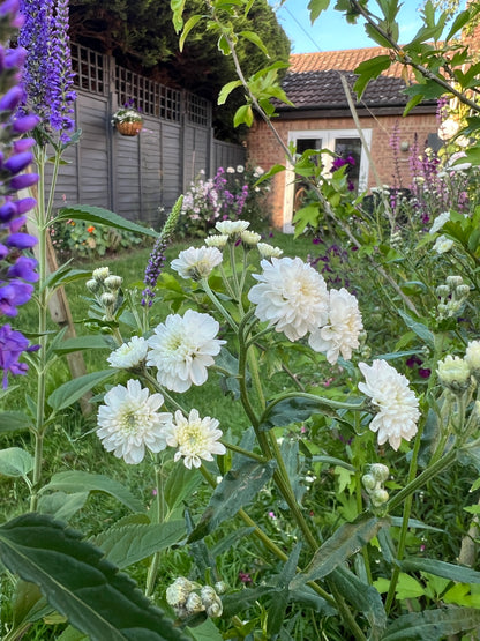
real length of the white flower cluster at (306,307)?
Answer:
close to 4.4 cm
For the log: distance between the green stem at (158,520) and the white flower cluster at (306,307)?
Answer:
approx 9.8 cm
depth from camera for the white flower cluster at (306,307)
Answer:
Approximately 25.9 cm.
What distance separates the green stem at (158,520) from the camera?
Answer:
Its depth is about 27.8 cm.
